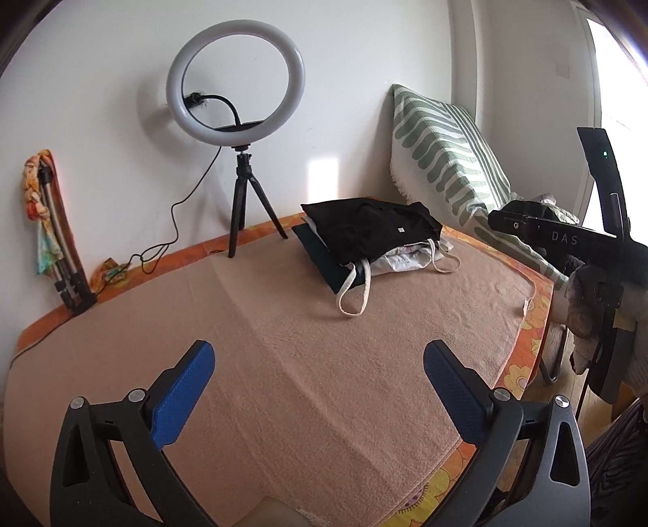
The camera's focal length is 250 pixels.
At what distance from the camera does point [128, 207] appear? About 16.3 in.
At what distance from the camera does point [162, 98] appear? About 13.6 in.
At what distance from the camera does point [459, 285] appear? About 16.5 in.
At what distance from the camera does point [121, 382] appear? About 9.4 in.
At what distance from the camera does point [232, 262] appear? About 19.1 in.
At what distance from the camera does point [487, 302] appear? About 14.8 in.
